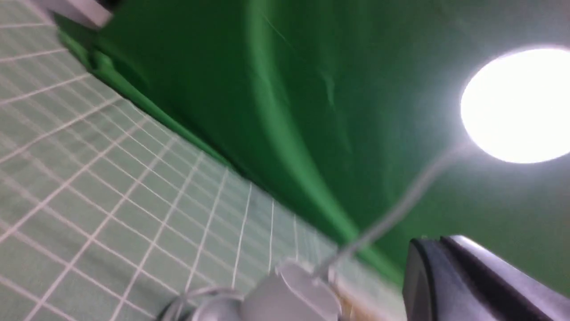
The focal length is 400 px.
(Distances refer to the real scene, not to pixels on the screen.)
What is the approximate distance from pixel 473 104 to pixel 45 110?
0.436 m

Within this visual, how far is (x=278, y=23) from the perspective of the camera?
61.4 centimetres

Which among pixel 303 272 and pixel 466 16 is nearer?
pixel 303 272

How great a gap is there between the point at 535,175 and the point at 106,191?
25.55 inches

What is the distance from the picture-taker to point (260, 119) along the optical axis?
0.650m

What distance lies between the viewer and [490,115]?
31.9cm

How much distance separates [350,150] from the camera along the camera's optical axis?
68.9 centimetres

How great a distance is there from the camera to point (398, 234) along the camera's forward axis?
74.3 centimetres

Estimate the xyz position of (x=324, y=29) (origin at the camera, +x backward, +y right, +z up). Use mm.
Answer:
(-617, 59, 208)

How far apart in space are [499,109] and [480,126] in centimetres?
1.9

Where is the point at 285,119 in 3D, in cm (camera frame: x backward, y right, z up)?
(-66.6, -0.2, 7.6)

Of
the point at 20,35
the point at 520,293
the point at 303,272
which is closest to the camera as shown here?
the point at 520,293

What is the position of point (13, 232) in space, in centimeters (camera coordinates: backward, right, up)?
(-30.6, -20.7, -5.1)

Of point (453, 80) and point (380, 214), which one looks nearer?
point (453, 80)

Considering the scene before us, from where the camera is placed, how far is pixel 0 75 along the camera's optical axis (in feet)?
1.440

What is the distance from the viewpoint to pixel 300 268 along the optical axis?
0.370 m

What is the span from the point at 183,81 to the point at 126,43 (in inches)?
3.94

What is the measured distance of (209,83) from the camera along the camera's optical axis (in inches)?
25.07

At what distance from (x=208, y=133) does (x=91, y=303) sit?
0.397 m

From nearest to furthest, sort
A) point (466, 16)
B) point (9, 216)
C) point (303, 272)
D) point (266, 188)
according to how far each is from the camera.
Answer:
1. point (9, 216)
2. point (303, 272)
3. point (466, 16)
4. point (266, 188)

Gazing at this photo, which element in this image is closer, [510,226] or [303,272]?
[303,272]

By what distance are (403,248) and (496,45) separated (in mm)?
377

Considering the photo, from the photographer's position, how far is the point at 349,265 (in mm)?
709
